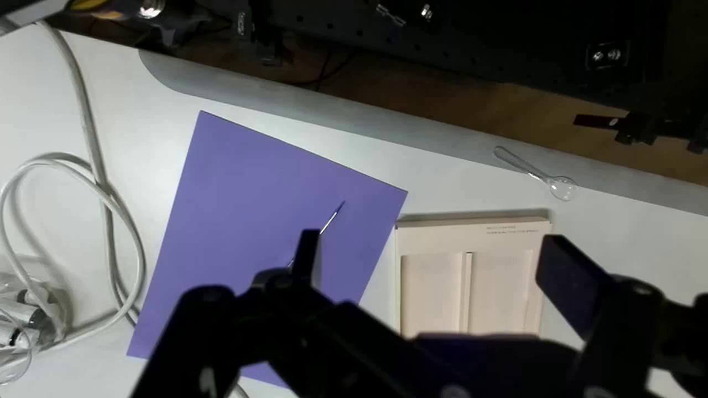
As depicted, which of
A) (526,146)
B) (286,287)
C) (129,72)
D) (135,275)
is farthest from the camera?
(135,275)

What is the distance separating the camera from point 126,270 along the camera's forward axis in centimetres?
51.5

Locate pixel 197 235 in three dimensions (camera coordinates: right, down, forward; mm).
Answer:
(-196, 43, 502)

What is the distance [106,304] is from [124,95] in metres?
0.273

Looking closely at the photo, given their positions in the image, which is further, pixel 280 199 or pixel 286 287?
pixel 280 199

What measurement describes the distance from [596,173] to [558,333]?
0.225 meters

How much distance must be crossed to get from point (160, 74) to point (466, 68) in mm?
335

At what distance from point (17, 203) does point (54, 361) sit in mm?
225

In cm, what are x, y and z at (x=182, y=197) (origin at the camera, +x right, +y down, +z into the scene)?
(-20.9, -0.5, 48.7)

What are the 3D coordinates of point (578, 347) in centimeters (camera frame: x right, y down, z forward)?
(30.9, 20.4, 56.5)

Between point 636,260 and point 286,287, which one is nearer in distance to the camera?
point 286,287

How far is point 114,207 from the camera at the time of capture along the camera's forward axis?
1.566ft

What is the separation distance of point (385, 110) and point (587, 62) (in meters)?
0.223

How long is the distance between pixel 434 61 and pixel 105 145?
38.4cm

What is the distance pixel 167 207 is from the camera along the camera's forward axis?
19.34 inches

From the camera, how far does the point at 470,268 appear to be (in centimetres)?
51.3

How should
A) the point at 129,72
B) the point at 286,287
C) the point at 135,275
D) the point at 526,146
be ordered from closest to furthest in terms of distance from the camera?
the point at 286,287, the point at 129,72, the point at 526,146, the point at 135,275

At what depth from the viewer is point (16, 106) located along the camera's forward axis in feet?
1.487

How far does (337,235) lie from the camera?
50.6 cm

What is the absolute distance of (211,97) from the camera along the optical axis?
455 mm

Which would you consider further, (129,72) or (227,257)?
(227,257)

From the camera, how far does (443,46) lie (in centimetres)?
43.0

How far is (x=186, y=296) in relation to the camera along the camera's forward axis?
0.107 m
